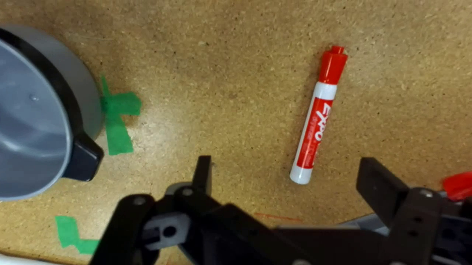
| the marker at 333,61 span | 12 centimetres |
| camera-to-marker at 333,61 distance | 20 centimetres |
